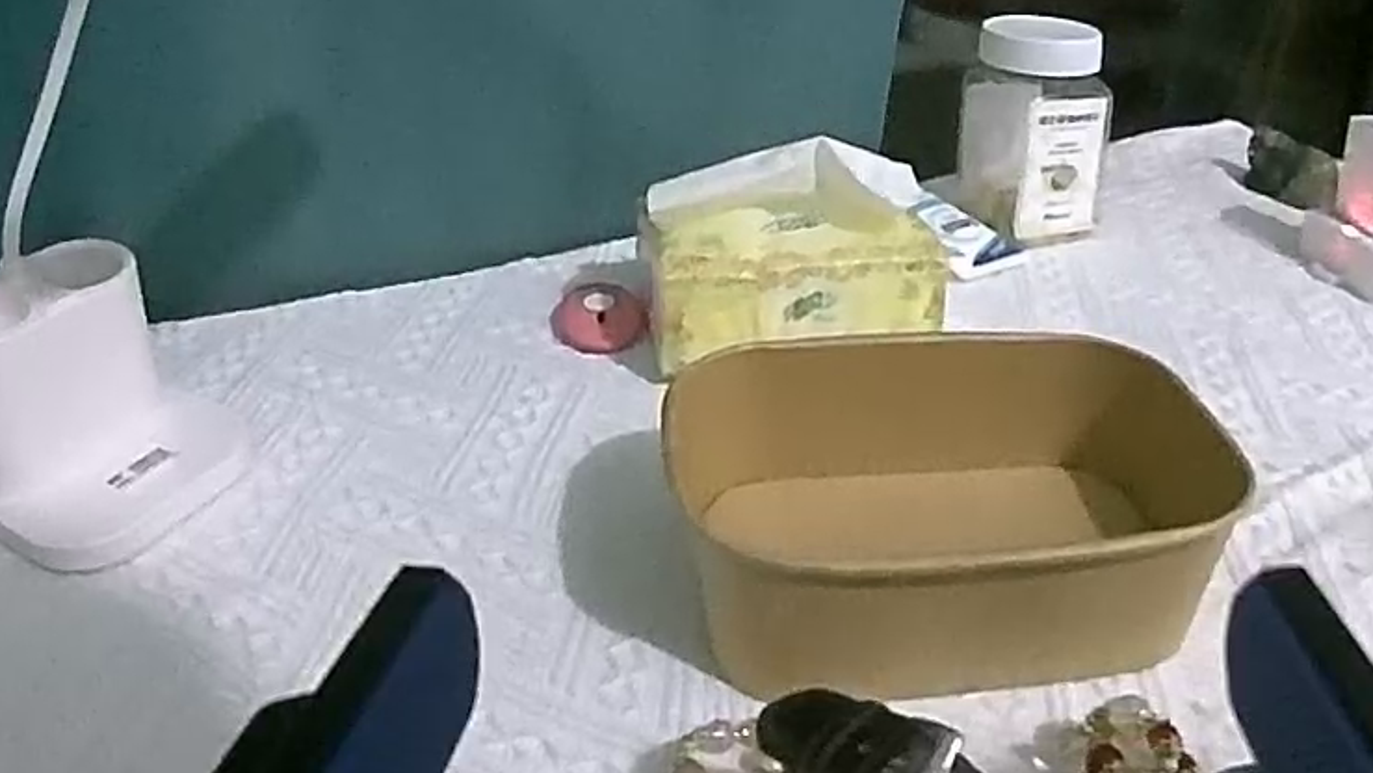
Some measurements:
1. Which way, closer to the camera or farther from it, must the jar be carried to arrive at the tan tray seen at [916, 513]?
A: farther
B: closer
B
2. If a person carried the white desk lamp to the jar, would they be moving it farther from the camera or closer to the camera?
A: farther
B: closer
A
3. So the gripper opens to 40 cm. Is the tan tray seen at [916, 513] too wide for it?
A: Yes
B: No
B
